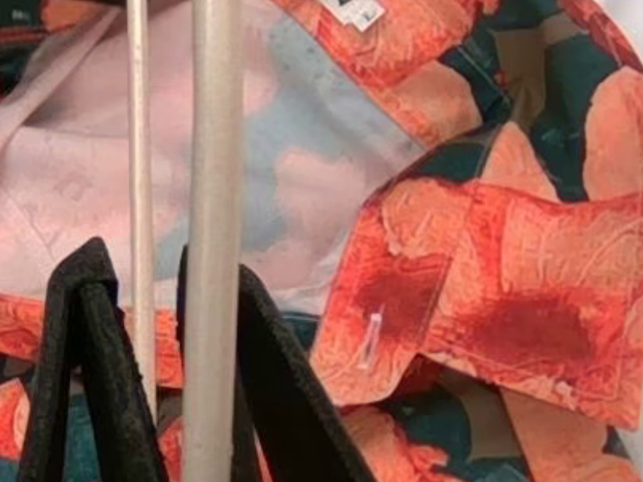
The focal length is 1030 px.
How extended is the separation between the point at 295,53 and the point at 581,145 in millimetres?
98

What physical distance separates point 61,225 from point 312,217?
0.283 feet

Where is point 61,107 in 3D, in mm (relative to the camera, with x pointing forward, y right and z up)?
(370, -96, 50)

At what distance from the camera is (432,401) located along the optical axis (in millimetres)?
305

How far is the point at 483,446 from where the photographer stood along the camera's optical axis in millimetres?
298

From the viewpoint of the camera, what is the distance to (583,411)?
0.909 ft

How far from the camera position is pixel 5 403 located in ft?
1.002

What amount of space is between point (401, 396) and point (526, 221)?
0.063 meters

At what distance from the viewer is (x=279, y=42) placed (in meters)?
0.365

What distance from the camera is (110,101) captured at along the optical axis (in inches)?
14.54

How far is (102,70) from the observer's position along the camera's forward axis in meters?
0.377

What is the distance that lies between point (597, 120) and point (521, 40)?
1.45 inches

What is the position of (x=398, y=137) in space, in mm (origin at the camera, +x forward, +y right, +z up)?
(354, 23, 34)

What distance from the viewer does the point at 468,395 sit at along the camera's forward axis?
0.305 meters

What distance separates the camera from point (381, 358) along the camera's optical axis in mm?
291

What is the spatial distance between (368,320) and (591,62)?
10.4 centimetres

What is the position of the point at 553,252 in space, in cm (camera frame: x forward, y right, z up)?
(31.2, 6.3, -0.4)
